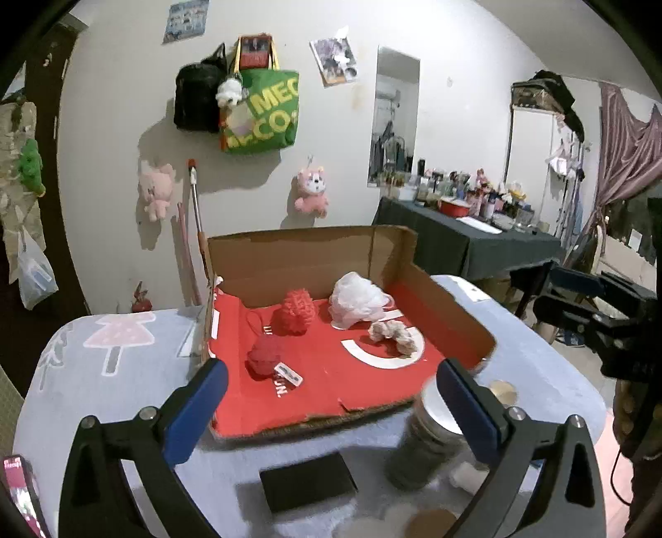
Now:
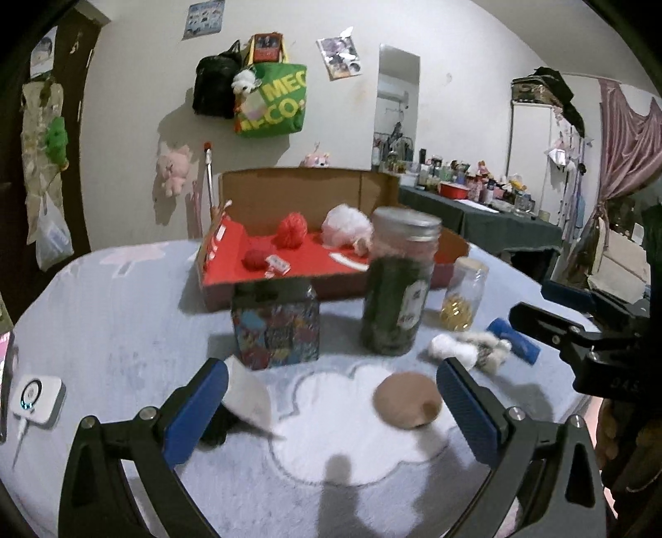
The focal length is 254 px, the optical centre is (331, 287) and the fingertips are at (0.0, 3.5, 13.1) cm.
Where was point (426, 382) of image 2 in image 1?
[448, 518]
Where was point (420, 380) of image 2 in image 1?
[445, 515]
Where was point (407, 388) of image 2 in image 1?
[432, 528]
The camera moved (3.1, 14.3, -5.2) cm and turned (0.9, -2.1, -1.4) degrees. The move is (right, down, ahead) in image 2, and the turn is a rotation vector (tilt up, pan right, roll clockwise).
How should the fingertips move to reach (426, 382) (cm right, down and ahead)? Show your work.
Same point in image 1: (448, 518)
Lens distortion: too large to triangulate
Depth by eye ≈ 18.8 cm
Right of the camera ≈ 7.8 cm
Down from the camera ≈ 7.8 cm
From the fingertips = (right, down, depth) - fingertips = (7.8, 7.8, 18.8) - (0.0, 3.5, 13.1) = (7.8, 4.3, 5.7) cm
Would the fingertips close on that exact spot? no
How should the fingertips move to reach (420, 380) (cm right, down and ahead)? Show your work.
Same point in image 1: (445, 515)
Lens distortion: too large to triangulate
Depth by eye ≈ 18.8 cm
Right of the camera ≈ 7.3 cm
Down from the camera ≈ 7.6 cm
From the fingertips = (right, down, depth) - fingertips = (7.3, 7.6, 18.8) - (0.0, 3.5, 13.1) = (7.3, 4.1, 5.7) cm
Would the fingertips close on that exact spot? no
